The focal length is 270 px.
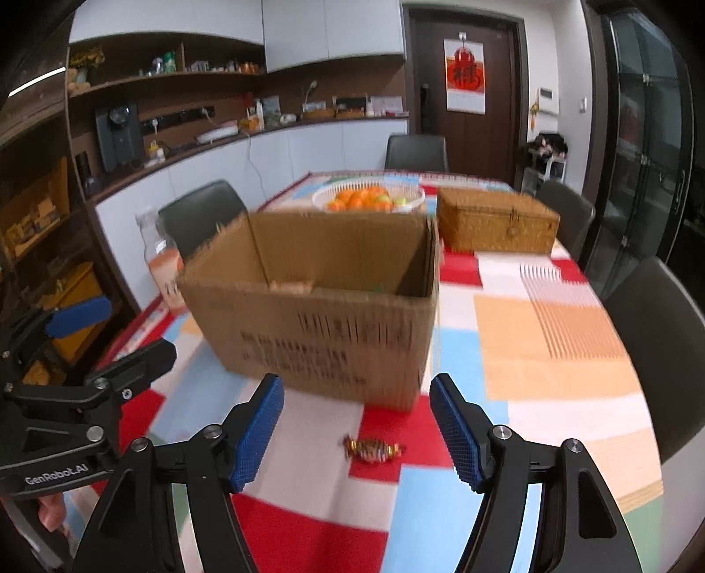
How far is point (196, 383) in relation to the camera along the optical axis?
0.295 meters

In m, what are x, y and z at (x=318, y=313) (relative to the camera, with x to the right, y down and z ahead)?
(-0.024, 0.018, 0.187)

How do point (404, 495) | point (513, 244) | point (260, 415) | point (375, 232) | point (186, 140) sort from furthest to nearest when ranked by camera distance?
point (186, 140), point (513, 244), point (375, 232), point (404, 495), point (260, 415)

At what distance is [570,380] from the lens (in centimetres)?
24.6

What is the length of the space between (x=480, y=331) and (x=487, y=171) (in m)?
2.293

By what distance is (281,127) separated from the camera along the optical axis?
1.712 m

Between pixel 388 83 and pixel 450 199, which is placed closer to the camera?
pixel 450 199

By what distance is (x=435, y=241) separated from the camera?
22.6 centimetres

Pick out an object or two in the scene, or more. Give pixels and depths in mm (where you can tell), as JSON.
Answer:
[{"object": "fruit basket", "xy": [368, 199]}, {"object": "wicker box", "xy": [499, 225], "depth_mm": 462}]

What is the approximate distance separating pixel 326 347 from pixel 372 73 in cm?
224.7

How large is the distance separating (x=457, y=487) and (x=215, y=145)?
5.120ft

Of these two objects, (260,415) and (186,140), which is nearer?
(260,415)

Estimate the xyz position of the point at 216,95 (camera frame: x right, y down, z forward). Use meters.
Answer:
(-1.007, -1.437, 1.469)

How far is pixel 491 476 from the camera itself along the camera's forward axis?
0.187 ft

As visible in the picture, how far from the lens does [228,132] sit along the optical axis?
48.79 inches

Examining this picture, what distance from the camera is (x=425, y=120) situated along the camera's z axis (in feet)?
6.398

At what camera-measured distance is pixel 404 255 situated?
1.003 feet

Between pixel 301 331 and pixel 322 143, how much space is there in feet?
6.489
